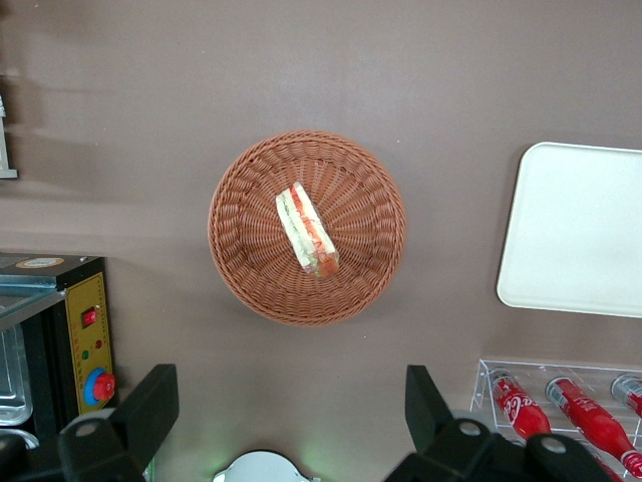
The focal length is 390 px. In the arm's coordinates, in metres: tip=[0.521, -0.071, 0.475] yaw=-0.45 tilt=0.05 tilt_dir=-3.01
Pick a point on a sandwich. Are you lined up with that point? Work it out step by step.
Sandwich: at (308, 231)
Spot straight below the gripper: (323, 232)
Gap right in the image ≈ -0.021 m
Gap up in the image ≈ 0.001 m
Image right, in the arm's axes = (cos(yaw), sin(yaw)) = (cos(-0.45), sin(-0.45)) = (0.900, -0.435)
Image up, in the arm's axes = (-sin(yaw), cos(yaw)) = (0.435, 0.900)
Move = gap right × image right + gap up × image up = -0.021 × (0.900, -0.435) + 0.001 × (0.435, 0.900) = (-0.018, 0.010) m
New position = tip + move = (0.521, -0.071) + (-0.018, 0.010) = (0.503, -0.061) m
Length of the move = √((-0.018)² + 0.010²) = 0.021 m
Lined up (within 0.02 m)? 0.021 ≥ 0.02, so no
